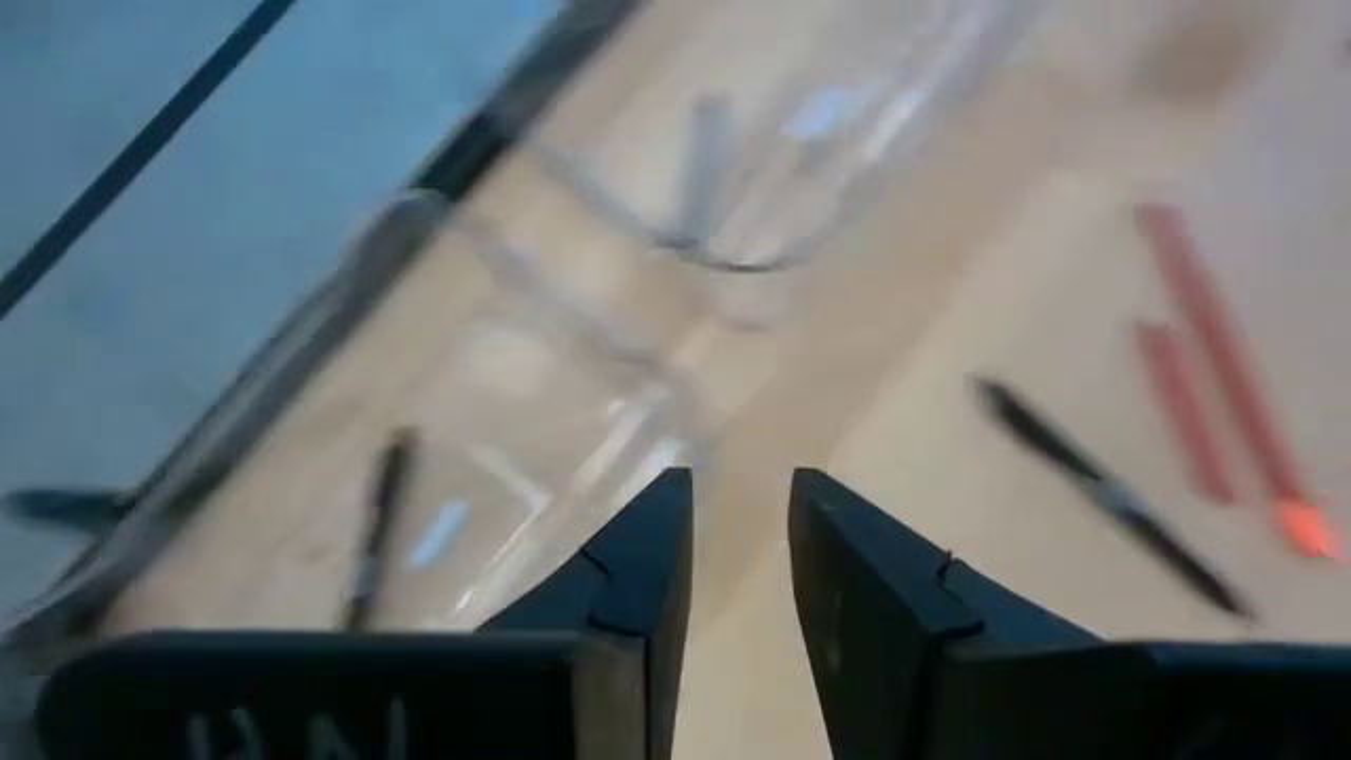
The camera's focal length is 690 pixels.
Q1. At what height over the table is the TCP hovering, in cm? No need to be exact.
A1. Approximately 22 centimetres.

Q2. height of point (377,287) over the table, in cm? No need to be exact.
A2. Approximately 0 centimetres.

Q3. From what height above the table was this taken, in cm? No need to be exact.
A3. Approximately 33 centimetres.

